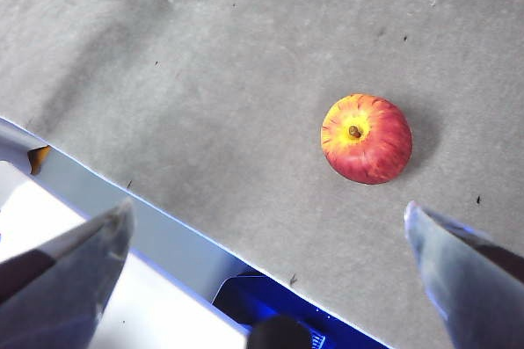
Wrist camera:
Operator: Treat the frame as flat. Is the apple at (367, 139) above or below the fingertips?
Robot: Above.
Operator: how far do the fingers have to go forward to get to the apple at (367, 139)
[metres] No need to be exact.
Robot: Around 0.16 metres.
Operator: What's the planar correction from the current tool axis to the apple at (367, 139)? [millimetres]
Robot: Right 71 millimetres, down 37 millimetres.
